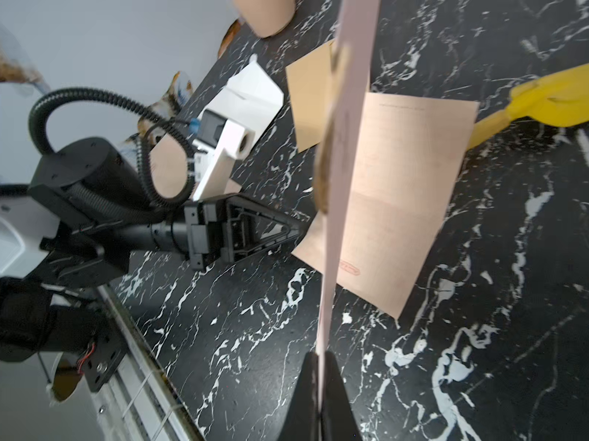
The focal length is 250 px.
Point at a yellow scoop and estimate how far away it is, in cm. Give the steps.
Pixel: (581, 94)
Edge pixels: (538, 78), (552, 125)
Apparent size = sqrt((552 - 538)^2 + (125 - 78)^2) = 49 px
Actual size ≈ 4.8 cm
Depth = focal length * actual size / apparent size = 250 * 4.8 / 49 = 24.5 cm
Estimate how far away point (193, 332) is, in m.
0.333
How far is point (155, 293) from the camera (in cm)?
39.5
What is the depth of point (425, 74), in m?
0.339
